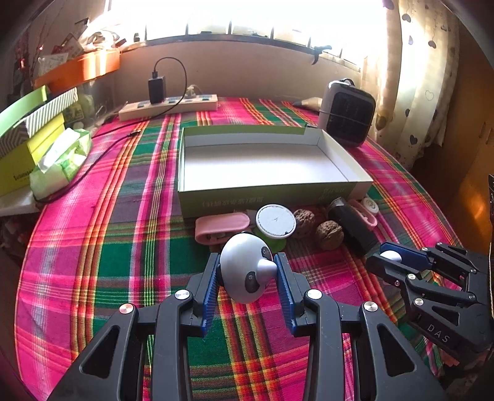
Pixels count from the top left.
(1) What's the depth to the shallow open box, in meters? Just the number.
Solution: 0.177
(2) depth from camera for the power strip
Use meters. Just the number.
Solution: 0.369
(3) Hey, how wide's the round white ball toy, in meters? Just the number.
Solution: 0.032
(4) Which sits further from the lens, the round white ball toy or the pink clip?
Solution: pink clip
